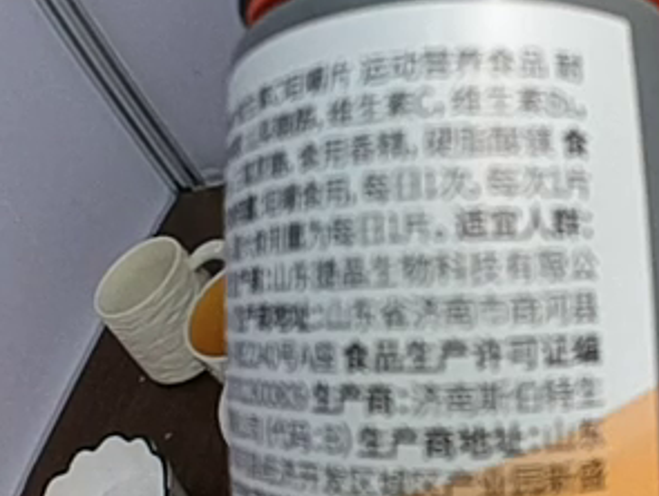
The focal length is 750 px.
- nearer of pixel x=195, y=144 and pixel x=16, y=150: Pixel x=16, y=150.
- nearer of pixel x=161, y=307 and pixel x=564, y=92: Pixel x=564, y=92.
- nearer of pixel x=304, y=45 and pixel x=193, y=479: Pixel x=304, y=45.
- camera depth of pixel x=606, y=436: 5.3 centimetres.
